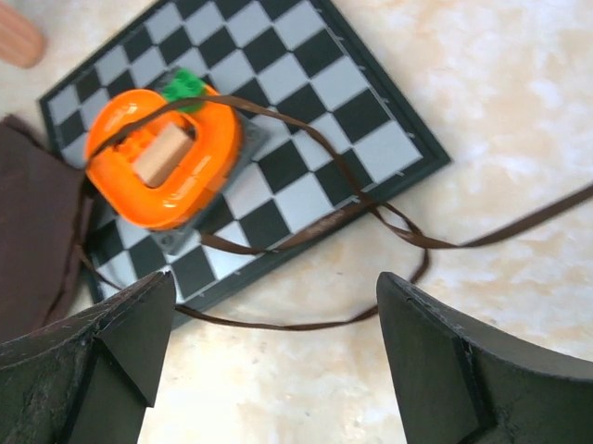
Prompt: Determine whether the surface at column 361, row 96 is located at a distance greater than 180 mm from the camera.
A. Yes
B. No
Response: A

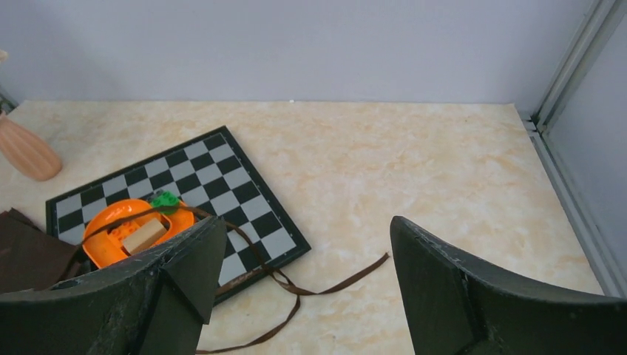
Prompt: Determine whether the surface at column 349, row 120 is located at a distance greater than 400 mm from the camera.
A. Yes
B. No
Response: A

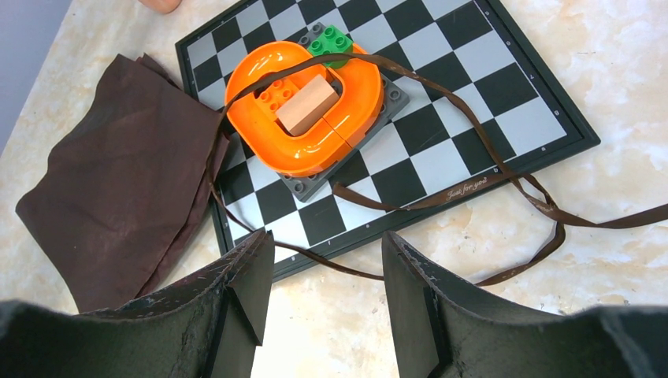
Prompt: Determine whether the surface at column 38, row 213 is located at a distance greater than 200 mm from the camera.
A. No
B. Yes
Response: B

